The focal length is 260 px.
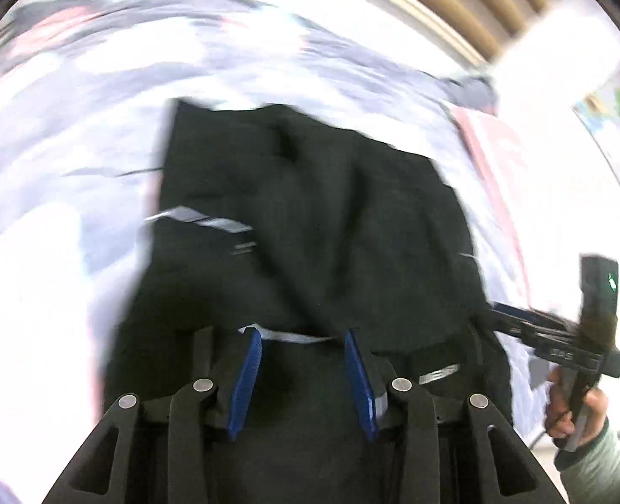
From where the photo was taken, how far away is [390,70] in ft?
2.21

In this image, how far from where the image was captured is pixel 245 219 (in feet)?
0.63

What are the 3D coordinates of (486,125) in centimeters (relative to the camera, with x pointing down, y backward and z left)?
(-44.1, -67.4, -60.5)

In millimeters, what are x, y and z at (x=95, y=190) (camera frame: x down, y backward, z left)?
(-66, -196, 217)

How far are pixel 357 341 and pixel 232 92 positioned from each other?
402mm

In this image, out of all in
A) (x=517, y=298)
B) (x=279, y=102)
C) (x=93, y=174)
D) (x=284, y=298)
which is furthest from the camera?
(x=517, y=298)

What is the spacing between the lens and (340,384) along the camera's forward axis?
145mm

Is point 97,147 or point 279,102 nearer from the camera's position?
point 97,147

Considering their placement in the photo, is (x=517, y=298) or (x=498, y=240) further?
(x=498, y=240)

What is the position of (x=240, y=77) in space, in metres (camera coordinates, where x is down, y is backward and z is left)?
(-0.304, -0.372, 0.117)

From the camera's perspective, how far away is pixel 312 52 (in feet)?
1.77

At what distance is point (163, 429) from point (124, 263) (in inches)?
7.16

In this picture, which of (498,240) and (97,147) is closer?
(97,147)

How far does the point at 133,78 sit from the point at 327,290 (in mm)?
418

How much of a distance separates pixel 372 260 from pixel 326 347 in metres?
0.09

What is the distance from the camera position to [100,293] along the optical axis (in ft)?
0.54

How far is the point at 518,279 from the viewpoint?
0.52 meters

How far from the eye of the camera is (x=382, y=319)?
19.2cm

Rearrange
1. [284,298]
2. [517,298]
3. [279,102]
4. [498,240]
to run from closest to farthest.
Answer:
[284,298] < [279,102] < [517,298] < [498,240]

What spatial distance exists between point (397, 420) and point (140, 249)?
0.23m

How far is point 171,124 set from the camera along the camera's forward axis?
24.1 cm

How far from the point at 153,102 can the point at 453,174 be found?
2.093 ft

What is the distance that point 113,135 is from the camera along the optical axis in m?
0.23
